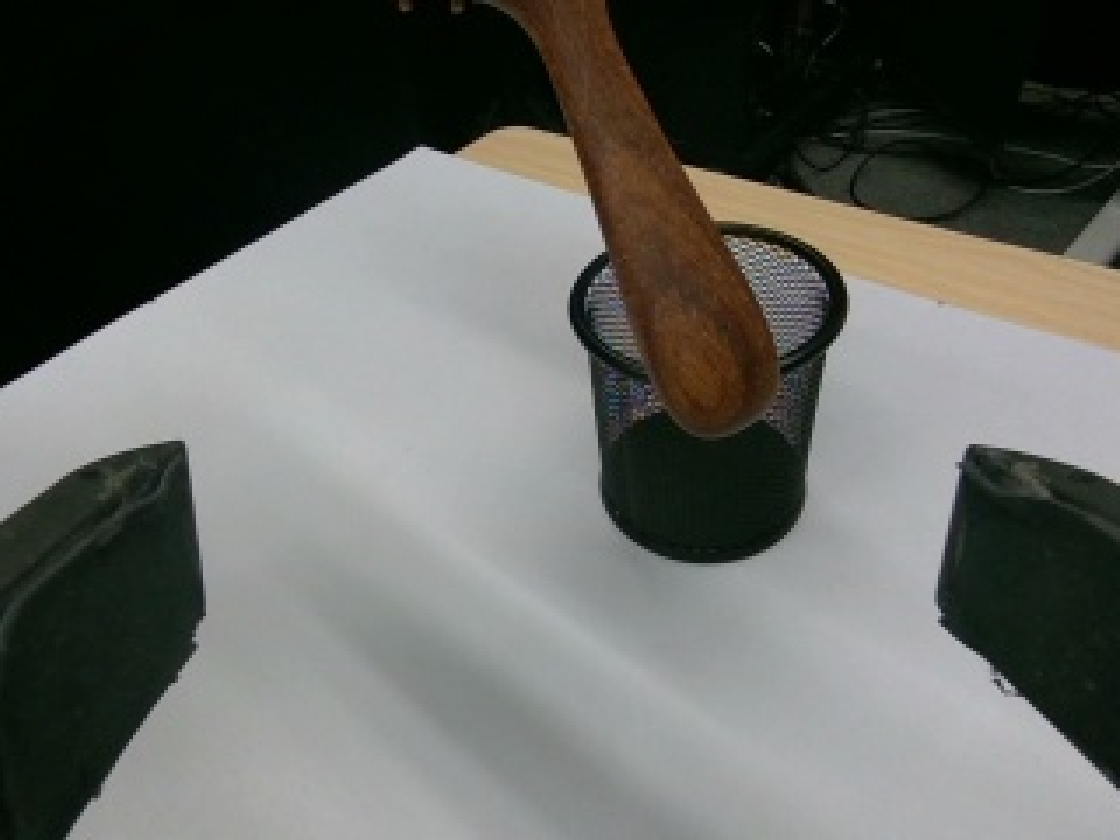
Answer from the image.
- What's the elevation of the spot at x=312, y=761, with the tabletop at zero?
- Its height is 0.0 cm.
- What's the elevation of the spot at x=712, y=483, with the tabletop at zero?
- Its height is 4.4 cm.
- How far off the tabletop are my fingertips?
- The tips are 17.1 cm up.
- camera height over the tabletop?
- It's 25.4 cm up.
